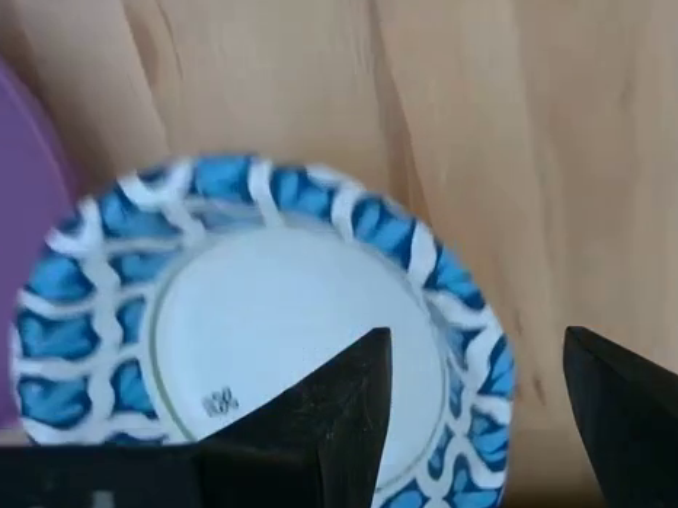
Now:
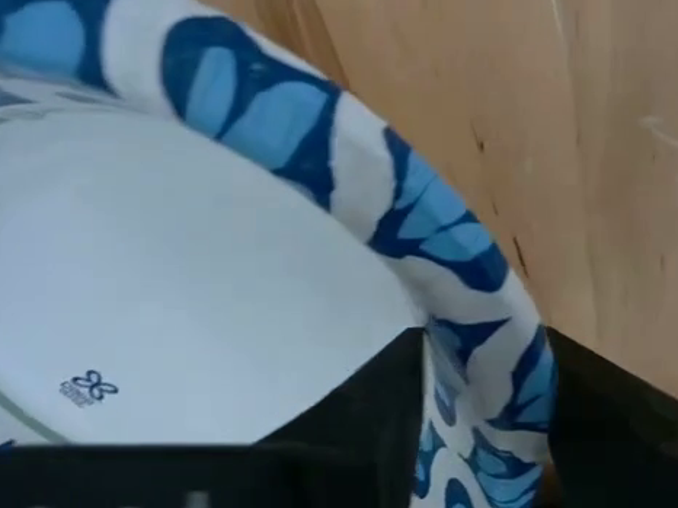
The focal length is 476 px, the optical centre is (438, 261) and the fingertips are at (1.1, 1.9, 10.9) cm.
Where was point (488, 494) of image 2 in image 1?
[480, 453]
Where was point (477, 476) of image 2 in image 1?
[474, 444]
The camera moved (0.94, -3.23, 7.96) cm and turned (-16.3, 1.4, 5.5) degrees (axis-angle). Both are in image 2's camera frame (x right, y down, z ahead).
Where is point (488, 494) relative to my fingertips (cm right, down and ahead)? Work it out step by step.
In image 1: (480, 453)
Lens distortion: small
Without the rotation = (480, 453) rotated by (16.3, -1.4, -5.5) degrees = (477, 304)
Disparity in y = 304 - 494 = -190 px
Pixels from centre = 304 - 261 = 43 px
Depth = (focal length · move down - pixels from centre · move ahead) / disparity = (476 · (-3.23) - 43 · 7.96) / (-190) = (-1537.48 - 342.28) / (-190) = -1879.76 / (-190) = 9.9 cm
Right of the camera = (x - centre x) · depth / focal length = (488 - 438) · 9.9 / 476 = 1.0 cm
Down from the camera = (y - centre y) · depth / focal length = (494 - 261) · 9.9 / 476 = 4.8 cm
From the fingertips = (right, down, depth) - fingertips = (1.0, 4.8, 9.9) - (1.1, 1.9, 10.9) = (-0.1, 2.9, -1.0) cm
Between the fingers? no
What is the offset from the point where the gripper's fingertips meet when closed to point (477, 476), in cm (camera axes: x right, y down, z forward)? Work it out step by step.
In image 1: (474, 444)
Lens distortion: small
Without the rotation = (474, 444) rotated by (16.3, -1.4, -5.5) degrees = (470, 297)
Disparity in y = 297 - 476 = -179 px
Pixels from centre = 297 - 261 = 36 px
Depth = (focal length · move down - pixels from centre · move ahead) / disparity = (476 · (-3.23) - 36 · 7.96) / (-179) = (-1537.48 - 286.56) / (-179) = -1824.04 / (-179) = 10.2 cm
Right of the camera = (x - centre x) · depth / focal length = (477 - 438) · 10.2 / 476 = 0.8 cm
Down from the camera = (y - centre y) · depth / focal length = (476 - 261) · 10.2 / 476 = 4.6 cm
From the fingertips = (right, down, depth) - fingertips = (0.8, 4.6, 10.2) - (1.1, 1.9, 10.9) = (-0.3, 2.7, -0.7) cm
Between the fingers? no
